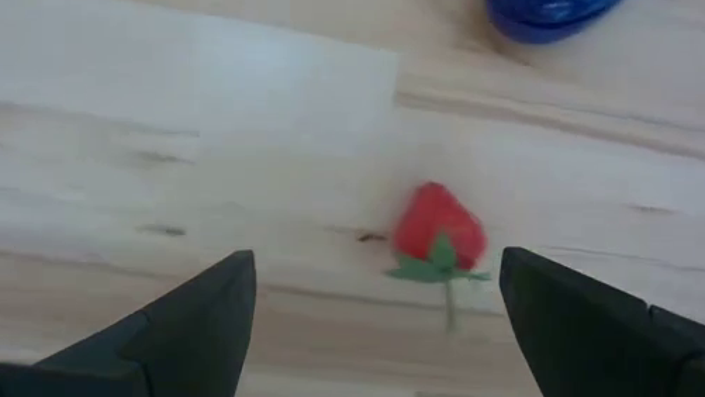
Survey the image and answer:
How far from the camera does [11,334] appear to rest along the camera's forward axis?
162 millimetres

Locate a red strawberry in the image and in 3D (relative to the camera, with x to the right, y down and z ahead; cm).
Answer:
[438, 230], at (2.8, 1.0, 15.4)

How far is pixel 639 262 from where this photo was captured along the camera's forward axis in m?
0.194

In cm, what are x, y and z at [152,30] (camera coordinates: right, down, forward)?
(-7.3, -6.1, 16.2)

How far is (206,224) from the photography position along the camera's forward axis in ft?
0.554

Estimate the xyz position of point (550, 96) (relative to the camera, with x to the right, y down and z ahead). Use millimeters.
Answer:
(79, -41, 184)

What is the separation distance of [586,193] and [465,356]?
0.271 ft

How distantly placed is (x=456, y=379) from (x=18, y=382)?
0.571 feet

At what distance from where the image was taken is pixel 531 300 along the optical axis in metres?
0.094

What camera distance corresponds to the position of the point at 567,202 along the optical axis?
0.618ft

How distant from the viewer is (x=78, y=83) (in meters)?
0.159

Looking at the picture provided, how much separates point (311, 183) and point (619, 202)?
0.417 feet

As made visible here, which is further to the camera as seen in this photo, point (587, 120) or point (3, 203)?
point (587, 120)

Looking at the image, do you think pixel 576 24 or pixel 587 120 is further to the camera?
pixel 587 120

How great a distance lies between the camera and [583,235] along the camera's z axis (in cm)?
19.0

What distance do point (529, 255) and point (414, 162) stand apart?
0.082 m

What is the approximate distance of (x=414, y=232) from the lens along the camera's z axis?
15.8cm

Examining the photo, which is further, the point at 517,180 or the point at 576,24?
the point at 517,180
